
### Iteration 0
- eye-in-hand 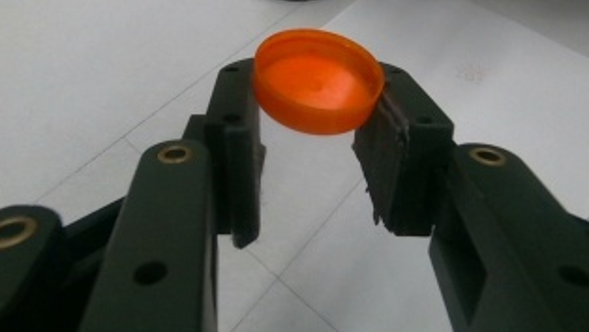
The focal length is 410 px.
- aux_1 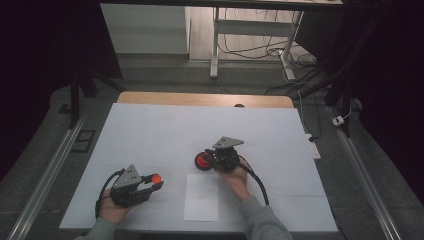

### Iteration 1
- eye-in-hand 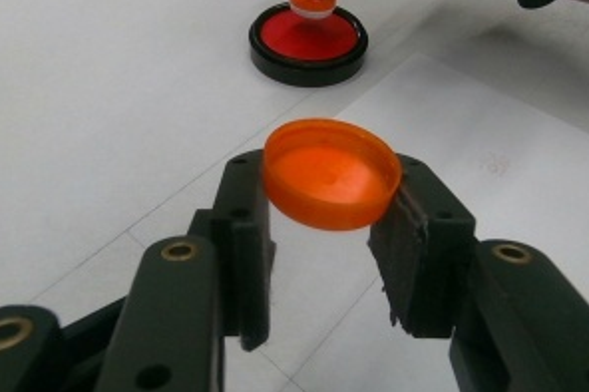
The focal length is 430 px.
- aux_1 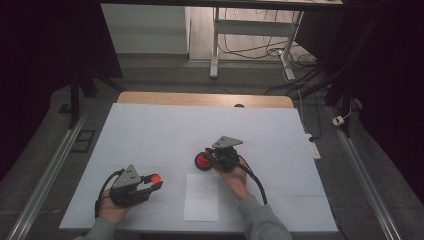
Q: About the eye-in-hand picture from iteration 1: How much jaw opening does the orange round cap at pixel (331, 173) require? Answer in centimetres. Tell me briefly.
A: Roughly 3.3 cm.
